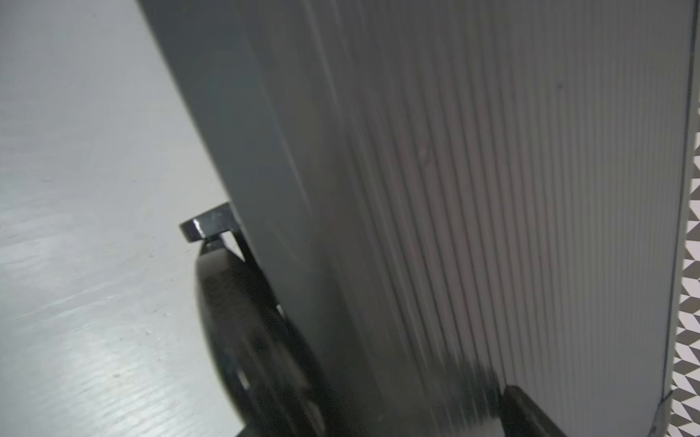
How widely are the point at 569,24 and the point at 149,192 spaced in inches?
7.02

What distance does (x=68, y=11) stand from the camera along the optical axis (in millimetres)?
121

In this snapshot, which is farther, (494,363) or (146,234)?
(146,234)

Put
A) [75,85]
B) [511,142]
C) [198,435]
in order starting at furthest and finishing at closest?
[198,435] > [75,85] > [511,142]

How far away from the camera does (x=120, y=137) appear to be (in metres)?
0.131

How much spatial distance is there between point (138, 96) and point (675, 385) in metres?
0.710

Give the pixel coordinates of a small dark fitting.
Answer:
[209,227]

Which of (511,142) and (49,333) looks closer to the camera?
(511,142)

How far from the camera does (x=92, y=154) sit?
0.421 feet

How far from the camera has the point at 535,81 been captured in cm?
7.7

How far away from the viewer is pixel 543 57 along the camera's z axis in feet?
0.253

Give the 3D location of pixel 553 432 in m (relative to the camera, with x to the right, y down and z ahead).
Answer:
(0.051, 0.051, 0.062)

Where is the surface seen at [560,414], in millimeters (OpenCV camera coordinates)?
(96, 84, 112)

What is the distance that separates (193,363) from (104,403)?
0.039 m

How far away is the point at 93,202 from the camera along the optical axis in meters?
0.130

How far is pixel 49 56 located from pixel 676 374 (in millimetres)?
726

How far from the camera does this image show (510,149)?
0.254 feet

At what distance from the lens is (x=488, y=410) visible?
91 millimetres
